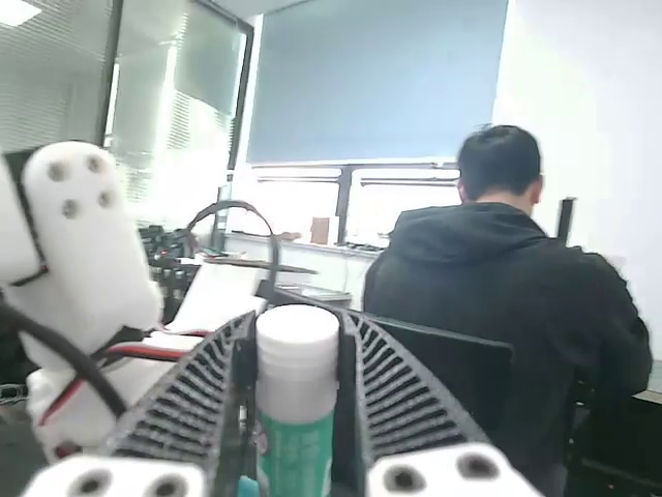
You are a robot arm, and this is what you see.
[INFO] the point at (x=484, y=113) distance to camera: 2.34 m
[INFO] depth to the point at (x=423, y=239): 0.85 m
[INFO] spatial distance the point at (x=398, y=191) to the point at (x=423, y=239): 1.87 m
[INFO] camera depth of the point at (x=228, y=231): 3.29 m
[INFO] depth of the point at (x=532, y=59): 2.20 m
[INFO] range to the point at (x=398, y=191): 2.68 m
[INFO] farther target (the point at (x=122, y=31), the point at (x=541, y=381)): The point at (x=122, y=31)
